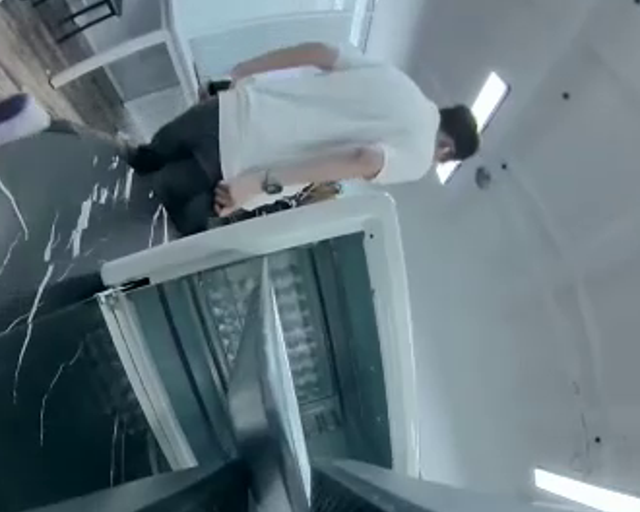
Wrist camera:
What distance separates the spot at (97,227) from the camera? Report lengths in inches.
9.7

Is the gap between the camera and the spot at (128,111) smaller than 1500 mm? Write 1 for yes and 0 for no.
0

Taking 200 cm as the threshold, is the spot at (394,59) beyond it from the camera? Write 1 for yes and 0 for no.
1

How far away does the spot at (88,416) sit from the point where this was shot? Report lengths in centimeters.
14.3

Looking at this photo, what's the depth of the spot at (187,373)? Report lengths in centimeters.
27.5

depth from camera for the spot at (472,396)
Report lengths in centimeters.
314.4

